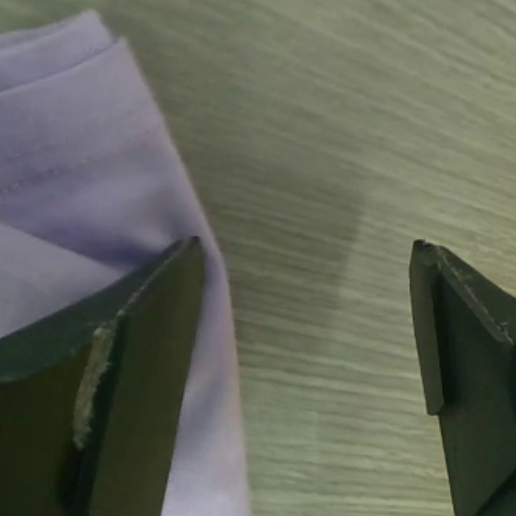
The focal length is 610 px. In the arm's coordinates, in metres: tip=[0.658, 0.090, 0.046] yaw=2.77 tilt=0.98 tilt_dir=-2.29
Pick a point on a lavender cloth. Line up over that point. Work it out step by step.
Lavender cloth: pixel (13, 155)
Going straight down, the gripper lands at: (274, 252)
Gap right in the image ≈ -0.065 m
Gap up in the image ≈ 0.024 m
Image right, in the arm's axes = (cos(yaw), sin(yaw)) = (cos(2.77), sin(2.77)) = (-0.932, 0.363)
Image up, in the arm's axes = (-sin(yaw), cos(yaw)) = (-0.363, -0.932)
Move = gap right * image right + gap up * image up = -0.065 * (-0.932, 0.363) + 0.024 * (-0.363, -0.932) = (0.052, -0.046) m
Goal = tip + move = (0.658, 0.090) + (0.052, -0.046) = (0.710, 0.044) m
Distance to move = sqrt(0.052^2 + (-0.046)^2) = 0.069 m
Lined up before moving (within 0.02 m)? 0.069 >= 0.02, so no
